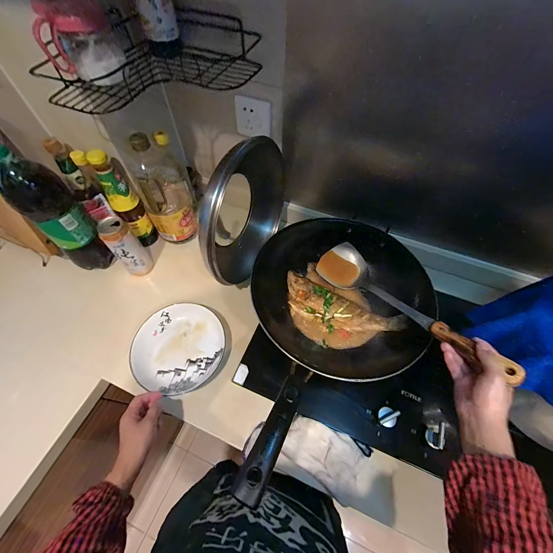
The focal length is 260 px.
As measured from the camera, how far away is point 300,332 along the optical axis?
54.4 centimetres

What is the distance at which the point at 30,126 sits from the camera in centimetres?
62.2

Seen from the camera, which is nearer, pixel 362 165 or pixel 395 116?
pixel 395 116

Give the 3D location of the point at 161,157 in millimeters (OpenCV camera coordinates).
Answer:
(-286, -296, 655)

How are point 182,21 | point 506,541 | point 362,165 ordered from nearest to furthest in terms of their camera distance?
point 506,541
point 182,21
point 362,165

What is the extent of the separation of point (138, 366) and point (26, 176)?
1.422ft

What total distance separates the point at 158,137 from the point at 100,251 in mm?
327

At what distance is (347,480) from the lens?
1.531 feet

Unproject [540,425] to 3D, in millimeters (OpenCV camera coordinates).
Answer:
(428, 242, 426)

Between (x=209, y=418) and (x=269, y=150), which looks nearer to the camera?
(x=209, y=418)

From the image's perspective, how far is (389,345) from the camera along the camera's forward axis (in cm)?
51.8

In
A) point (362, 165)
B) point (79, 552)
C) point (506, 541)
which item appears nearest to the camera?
point (506, 541)

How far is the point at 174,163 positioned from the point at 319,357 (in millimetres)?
606

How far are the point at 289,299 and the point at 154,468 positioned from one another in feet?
3.517

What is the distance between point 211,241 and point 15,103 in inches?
22.59

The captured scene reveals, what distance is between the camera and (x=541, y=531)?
27.1 centimetres

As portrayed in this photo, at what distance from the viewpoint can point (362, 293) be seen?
23.91 inches

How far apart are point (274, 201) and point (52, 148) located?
0.518 m

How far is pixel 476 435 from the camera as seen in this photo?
1.112 feet

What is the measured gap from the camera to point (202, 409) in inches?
21.09

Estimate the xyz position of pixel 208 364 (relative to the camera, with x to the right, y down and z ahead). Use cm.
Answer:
(-15.0, 19.5, 58.0)

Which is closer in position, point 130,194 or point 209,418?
point 209,418

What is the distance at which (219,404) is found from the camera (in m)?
0.541
